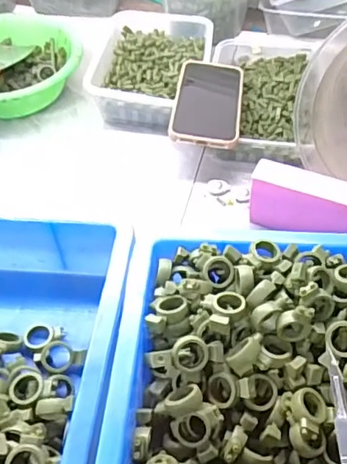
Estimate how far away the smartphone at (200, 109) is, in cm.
61.4
